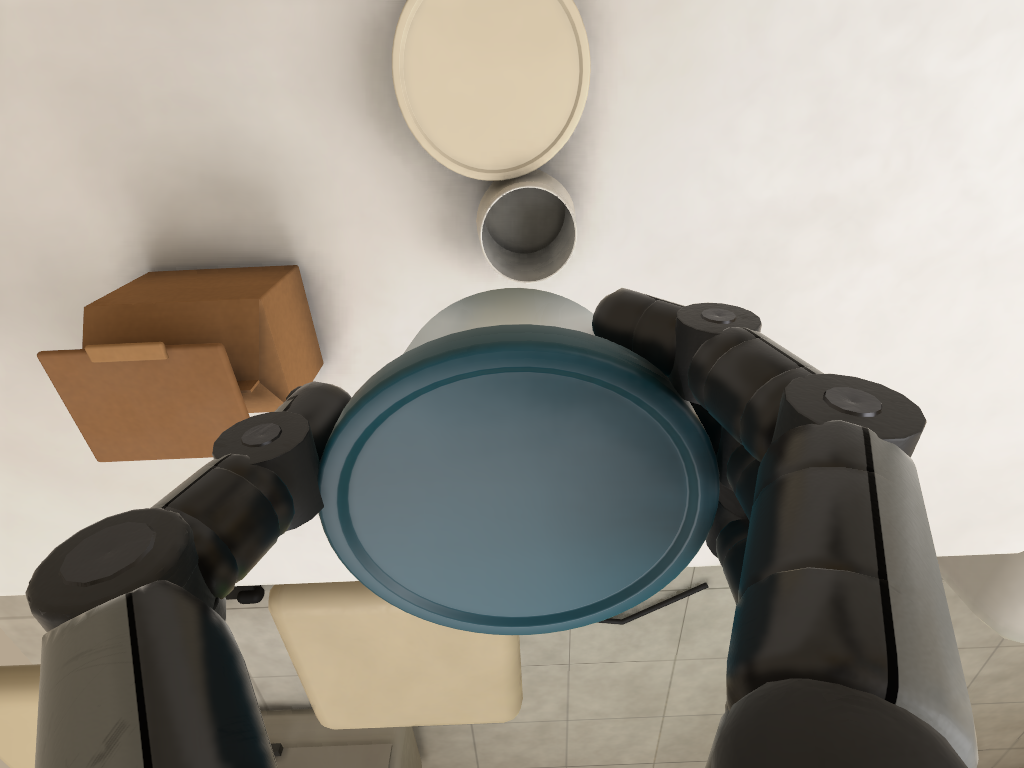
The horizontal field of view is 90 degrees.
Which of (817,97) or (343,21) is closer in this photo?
(343,21)

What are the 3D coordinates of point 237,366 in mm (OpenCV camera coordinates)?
(-196, -13, 366)

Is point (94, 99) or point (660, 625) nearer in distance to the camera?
point (94, 99)

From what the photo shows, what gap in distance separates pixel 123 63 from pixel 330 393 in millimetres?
405

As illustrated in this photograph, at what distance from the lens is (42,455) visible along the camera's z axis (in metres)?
0.540

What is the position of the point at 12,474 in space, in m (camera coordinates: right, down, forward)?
(-0.538, 0.097, 0.552)

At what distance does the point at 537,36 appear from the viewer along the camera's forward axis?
0.312 meters

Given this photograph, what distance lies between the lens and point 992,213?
0.429 metres

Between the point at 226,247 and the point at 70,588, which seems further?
the point at 226,247

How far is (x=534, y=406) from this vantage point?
0.348 ft

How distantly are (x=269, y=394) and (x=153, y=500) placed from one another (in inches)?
12.30

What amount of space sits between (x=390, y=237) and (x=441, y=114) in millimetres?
124

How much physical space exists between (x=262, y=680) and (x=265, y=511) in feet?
8.638

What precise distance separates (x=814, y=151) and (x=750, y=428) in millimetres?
422

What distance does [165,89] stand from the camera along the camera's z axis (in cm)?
37.4

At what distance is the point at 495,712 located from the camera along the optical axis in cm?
123.0

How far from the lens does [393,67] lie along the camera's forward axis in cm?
31.8

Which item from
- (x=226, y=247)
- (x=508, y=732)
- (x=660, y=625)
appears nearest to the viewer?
(x=226, y=247)

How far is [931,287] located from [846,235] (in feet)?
0.341

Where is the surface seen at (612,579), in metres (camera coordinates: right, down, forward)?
(0.027, 0.052, 0.136)

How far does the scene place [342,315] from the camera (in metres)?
0.465

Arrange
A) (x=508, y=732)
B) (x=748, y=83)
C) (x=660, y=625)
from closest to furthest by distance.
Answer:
(x=748, y=83)
(x=660, y=625)
(x=508, y=732)

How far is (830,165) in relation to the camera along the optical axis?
408 mm
